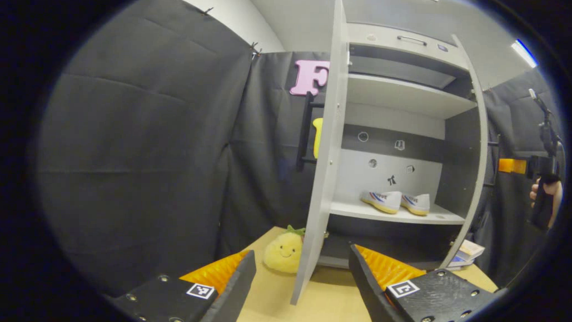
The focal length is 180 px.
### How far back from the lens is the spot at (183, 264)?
approximately 72 cm

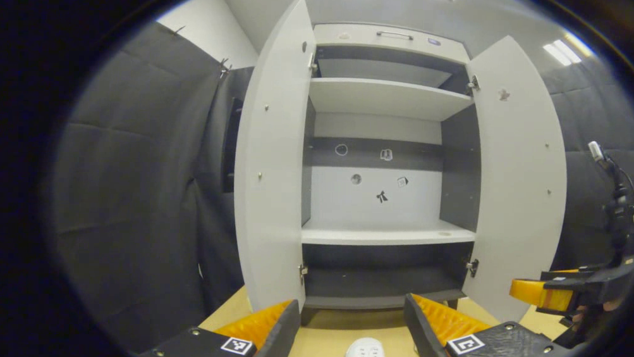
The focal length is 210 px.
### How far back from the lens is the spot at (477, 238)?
approximately 38 cm

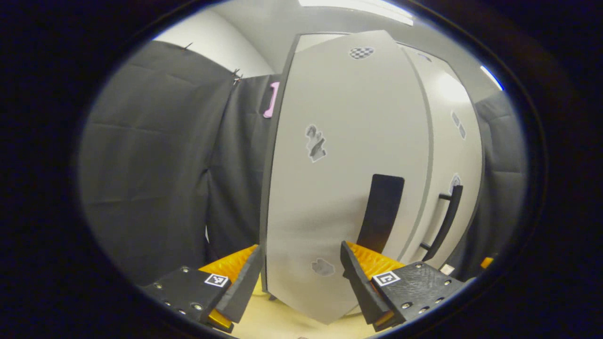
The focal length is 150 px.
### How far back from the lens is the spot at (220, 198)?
approximately 87 cm

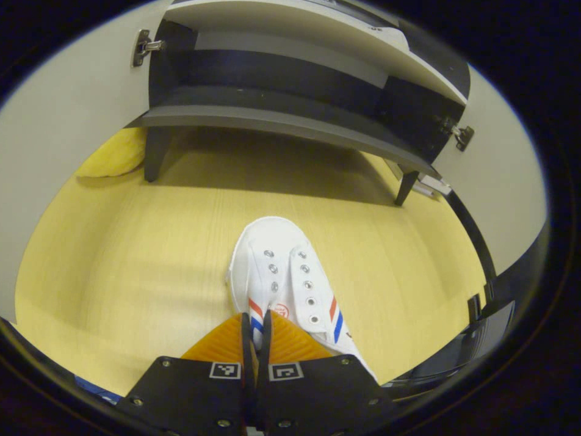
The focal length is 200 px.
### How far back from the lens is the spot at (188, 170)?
approximately 27 cm

